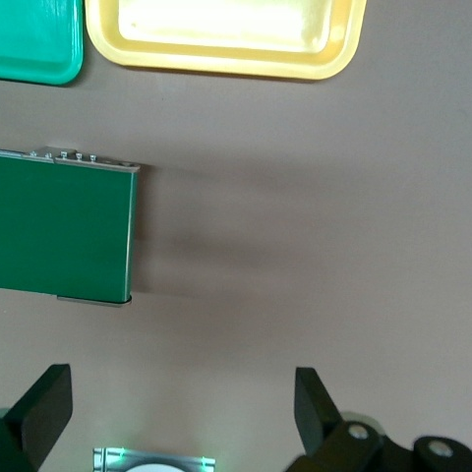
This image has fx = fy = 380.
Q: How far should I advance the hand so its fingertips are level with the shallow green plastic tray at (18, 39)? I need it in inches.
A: 10.4 in more.
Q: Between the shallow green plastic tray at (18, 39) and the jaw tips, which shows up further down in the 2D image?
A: The jaw tips are further down in the 2D image.
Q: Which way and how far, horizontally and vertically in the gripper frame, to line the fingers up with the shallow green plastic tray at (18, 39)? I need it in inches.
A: Move 7.5 in left and 9.4 in up.
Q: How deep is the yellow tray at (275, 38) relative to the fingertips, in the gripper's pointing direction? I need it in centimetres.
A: About 25.6 cm, forward only.
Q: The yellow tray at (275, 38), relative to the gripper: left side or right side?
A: right
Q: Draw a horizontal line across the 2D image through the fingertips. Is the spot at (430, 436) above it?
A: No.
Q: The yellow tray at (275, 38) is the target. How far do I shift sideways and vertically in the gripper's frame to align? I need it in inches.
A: Move the gripper 3.1 in right and 9.3 in up.
